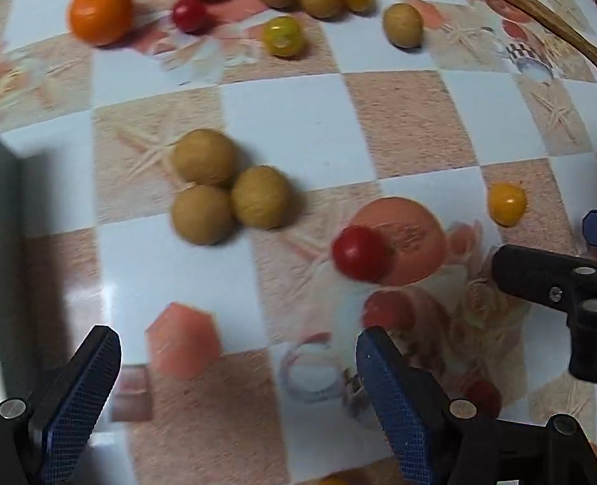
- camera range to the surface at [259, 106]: 183 mm
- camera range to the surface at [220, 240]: 164 mm
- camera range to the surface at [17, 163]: 150 mm
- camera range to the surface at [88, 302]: 148 mm
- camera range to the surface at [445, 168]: 193 mm
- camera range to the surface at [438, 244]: 182 mm
